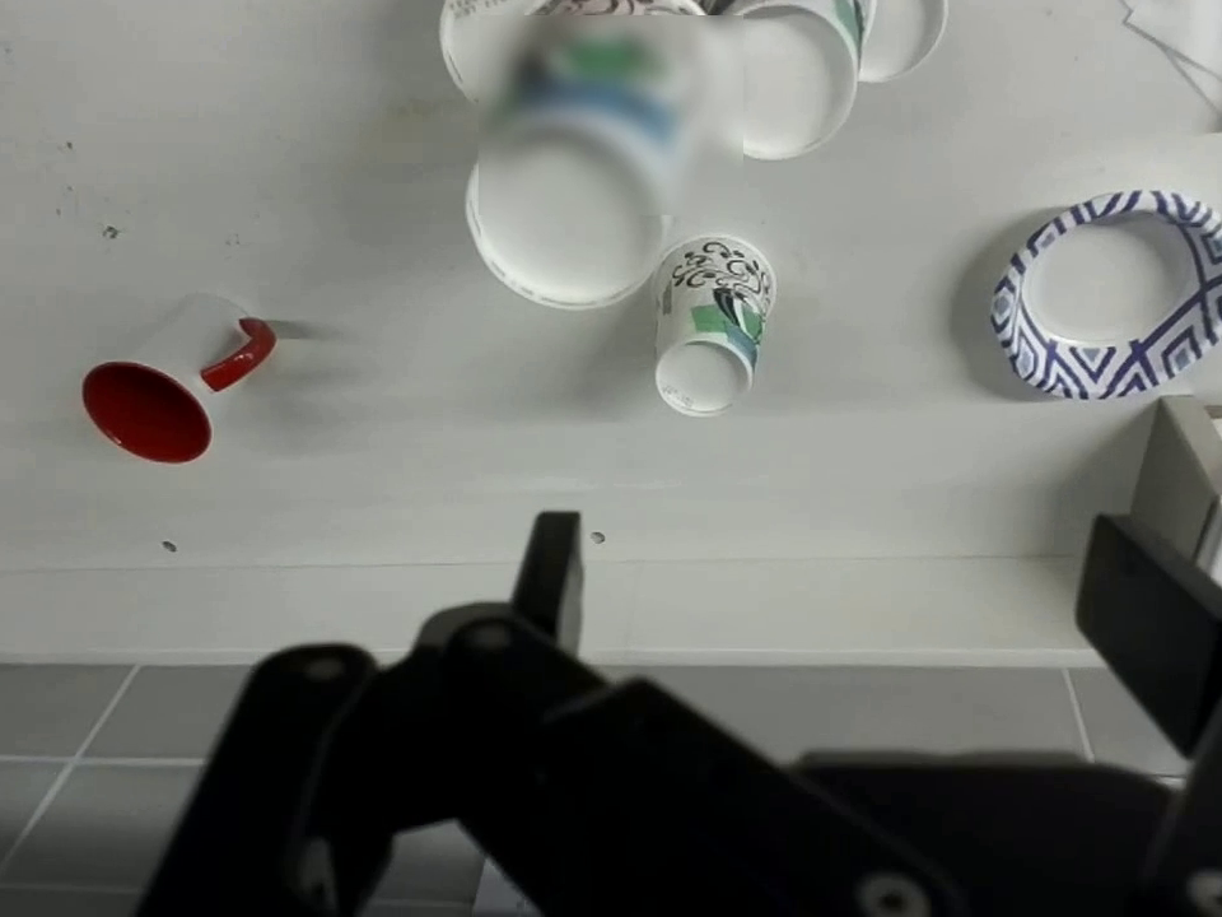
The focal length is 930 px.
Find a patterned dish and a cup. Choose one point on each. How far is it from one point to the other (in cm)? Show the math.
Patterned dish: at (1085, 371), depth ≈ 65.3 cm
Cup: at (157, 396), depth ≈ 66.8 cm
Difference in the image plane ≈ 65.7 cm
Depth difference = 66.8 - 65.3 = 1.5 cm
Distance = √(difference in the image plane² + depth difference²) = √(65.7² + 1.5²) = 65.7 cm
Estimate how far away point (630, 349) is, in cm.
70.4
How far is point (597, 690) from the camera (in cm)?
9.8
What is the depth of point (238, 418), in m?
0.783
